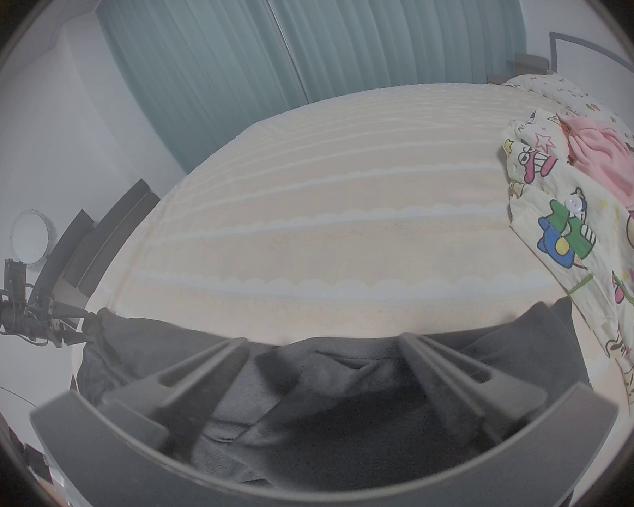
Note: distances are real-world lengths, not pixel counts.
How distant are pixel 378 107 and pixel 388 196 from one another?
446 millimetres

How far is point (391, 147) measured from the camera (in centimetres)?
23.8

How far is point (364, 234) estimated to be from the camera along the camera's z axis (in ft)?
0.505

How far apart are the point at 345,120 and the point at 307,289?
457 mm

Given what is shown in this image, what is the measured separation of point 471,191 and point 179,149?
97.75 inches

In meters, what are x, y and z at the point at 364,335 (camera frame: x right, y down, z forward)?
(0.029, 0.051, 0.105)

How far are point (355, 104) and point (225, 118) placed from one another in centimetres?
137.3

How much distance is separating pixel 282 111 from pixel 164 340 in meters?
1.572

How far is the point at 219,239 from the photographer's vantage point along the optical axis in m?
0.222

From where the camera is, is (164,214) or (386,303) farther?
(164,214)

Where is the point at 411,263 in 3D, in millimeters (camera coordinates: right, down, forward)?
(69, 8, 124)

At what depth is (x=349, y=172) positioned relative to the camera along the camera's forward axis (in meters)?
0.222

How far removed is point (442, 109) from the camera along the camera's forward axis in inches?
12.10

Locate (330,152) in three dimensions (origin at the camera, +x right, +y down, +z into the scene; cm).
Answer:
(2.2, -16.9, 28.1)

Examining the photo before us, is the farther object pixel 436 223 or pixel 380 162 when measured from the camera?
pixel 380 162

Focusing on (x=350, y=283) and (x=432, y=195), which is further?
(x=432, y=195)

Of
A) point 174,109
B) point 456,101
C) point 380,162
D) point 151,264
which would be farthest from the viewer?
point 174,109

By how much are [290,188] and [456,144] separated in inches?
10.04

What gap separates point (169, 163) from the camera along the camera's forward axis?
5.214ft

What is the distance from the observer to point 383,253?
137mm

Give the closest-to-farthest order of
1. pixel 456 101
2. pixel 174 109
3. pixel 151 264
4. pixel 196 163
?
pixel 151 264
pixel 456 101
pixel 174 109
pixel 196 163

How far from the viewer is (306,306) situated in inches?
5.10

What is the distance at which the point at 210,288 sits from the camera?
17.2 cm
